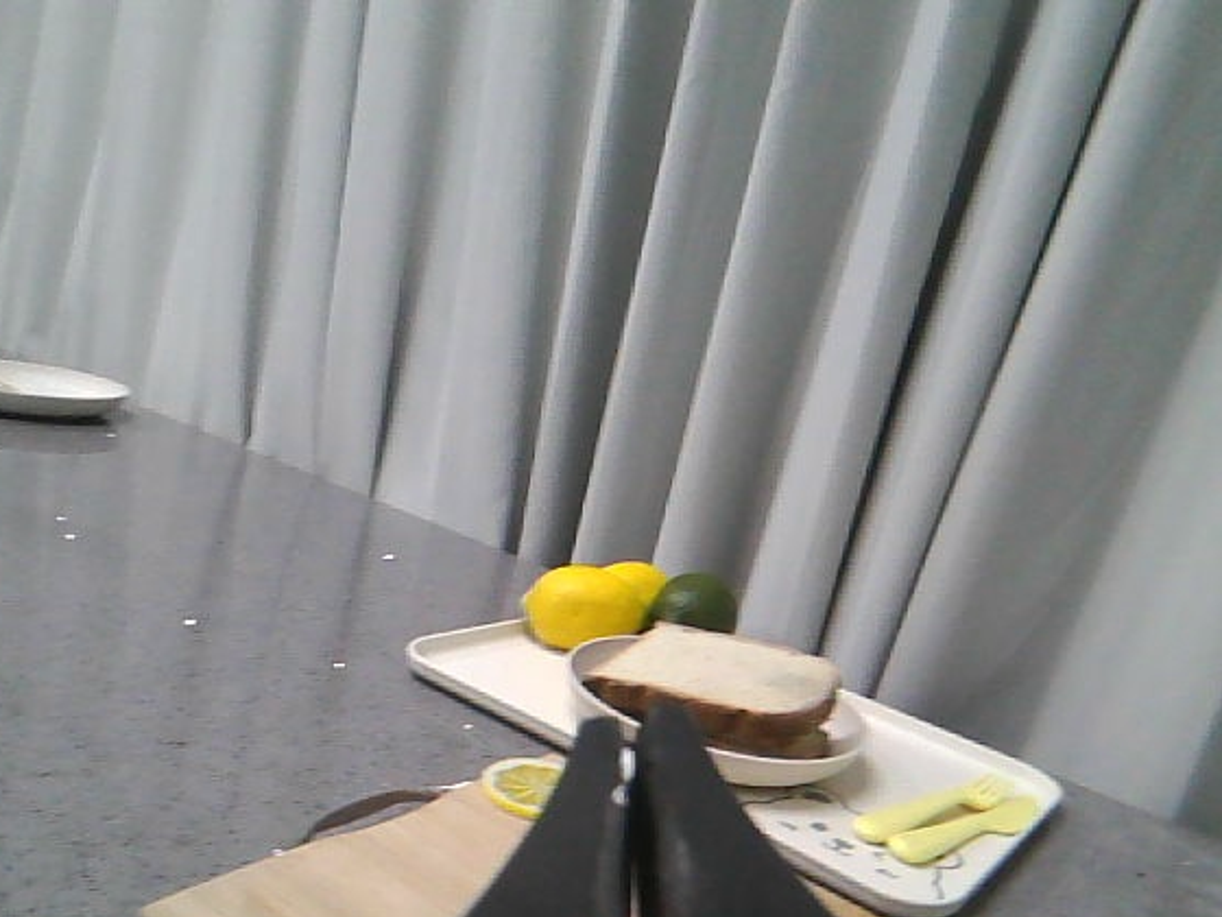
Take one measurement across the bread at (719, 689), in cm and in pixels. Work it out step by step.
True span: about 13.8 cm
Edges: (601, 664), (829, 713)
Apparent span = sqrt((829 - 601)^2 + (713 - 664)^2) = 233 px
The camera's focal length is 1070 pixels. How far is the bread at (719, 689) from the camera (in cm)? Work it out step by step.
Depth = focal length * true span / apparent span = 1070 * 13.8 / 233 = 63.4 cm
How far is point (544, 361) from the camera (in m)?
1.076
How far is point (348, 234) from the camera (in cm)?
116.0
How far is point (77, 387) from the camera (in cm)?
131.5
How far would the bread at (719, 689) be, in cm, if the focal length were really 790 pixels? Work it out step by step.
Depth = focal length * true span / apparent span = 790 * 13.8 / 233 = 46.8 cm
